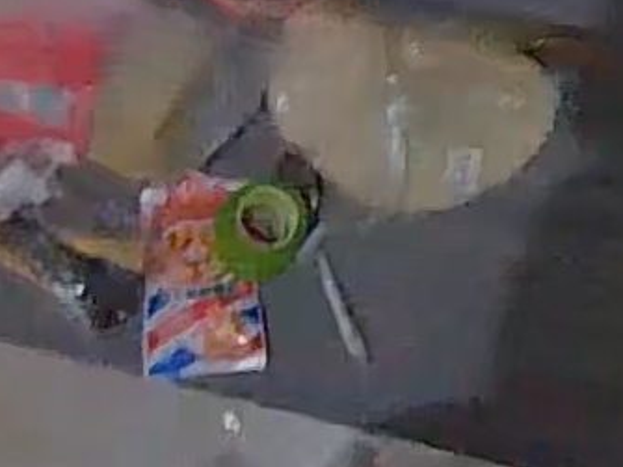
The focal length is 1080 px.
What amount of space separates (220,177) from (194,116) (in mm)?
55

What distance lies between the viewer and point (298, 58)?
883 mm

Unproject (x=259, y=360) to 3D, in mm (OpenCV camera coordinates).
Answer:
(-42, 103, 901)

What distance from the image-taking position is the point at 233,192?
0.90 metres

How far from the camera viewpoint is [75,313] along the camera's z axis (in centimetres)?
90.6

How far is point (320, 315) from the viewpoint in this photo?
0.91 metres

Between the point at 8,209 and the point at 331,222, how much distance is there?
26.0 cm

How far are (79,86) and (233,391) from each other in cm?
27.9

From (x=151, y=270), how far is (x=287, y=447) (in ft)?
1.67

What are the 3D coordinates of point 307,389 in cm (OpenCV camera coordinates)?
(-0.2, 12.9, 90.8)

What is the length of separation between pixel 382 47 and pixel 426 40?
3.8 centimetres

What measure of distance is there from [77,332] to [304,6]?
1.052 feet

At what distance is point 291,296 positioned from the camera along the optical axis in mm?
899

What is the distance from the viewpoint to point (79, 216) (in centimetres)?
90.5

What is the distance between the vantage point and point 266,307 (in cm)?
89.5

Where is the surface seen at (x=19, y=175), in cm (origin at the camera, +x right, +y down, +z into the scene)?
(-23.4, -4.7, 90.1)

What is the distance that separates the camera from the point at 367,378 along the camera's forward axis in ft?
2.98

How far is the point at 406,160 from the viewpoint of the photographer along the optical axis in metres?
0.87
